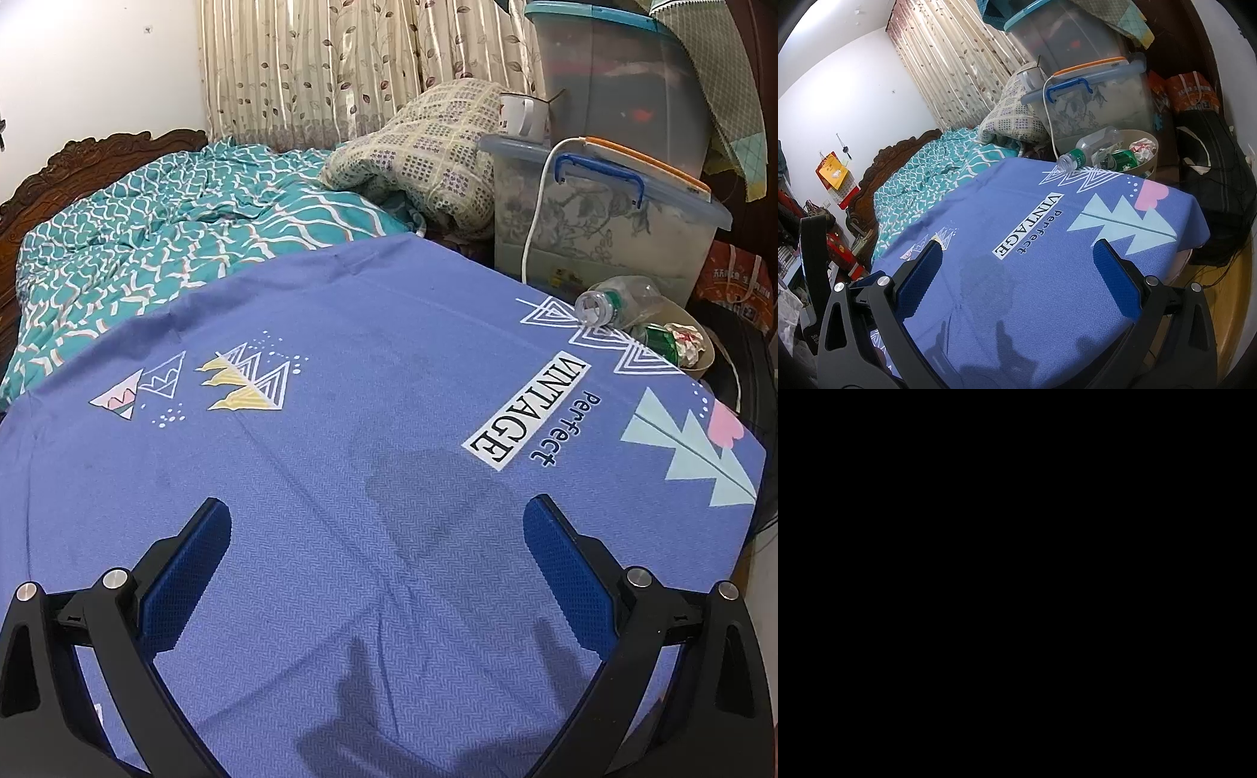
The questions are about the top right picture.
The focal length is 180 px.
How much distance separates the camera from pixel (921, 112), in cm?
Its depth is about 219 cm.
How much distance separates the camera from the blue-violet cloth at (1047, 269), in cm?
Its depth is about 24 cm.
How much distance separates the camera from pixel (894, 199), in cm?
Its depth is about 161 cm.
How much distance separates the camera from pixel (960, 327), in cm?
Its depth is about 21 cm.
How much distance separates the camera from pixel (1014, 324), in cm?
Its depth is about 19 cm.
